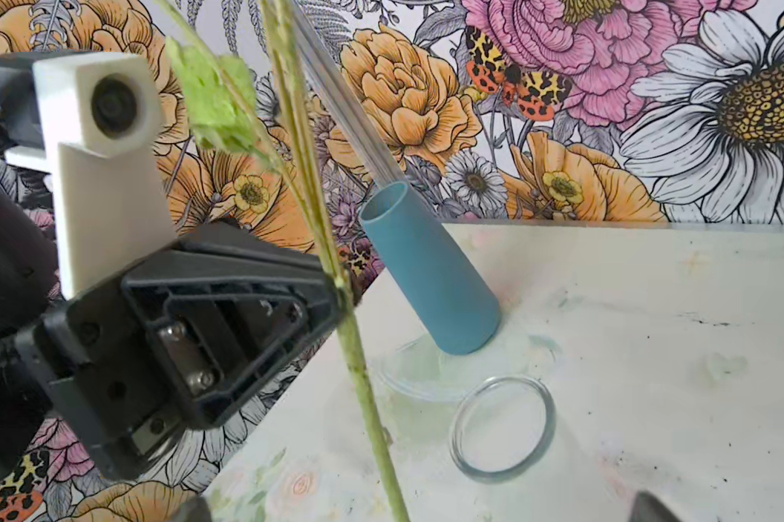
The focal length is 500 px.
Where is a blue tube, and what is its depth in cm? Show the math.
Pixel: (450, 296)
Edges: (375, 193), (483, 344)
Size in pixels = sqrt((483 - 375)**2 + (344 - 193)**2) = 186 px
Real size ~ 22.3 cm
Distance from the camera = focal length * real size / size in pixels = 500 * 22.3 / 186 = 59.9 cm
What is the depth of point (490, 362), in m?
0.61
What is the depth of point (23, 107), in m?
0.17
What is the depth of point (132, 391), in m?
0.18
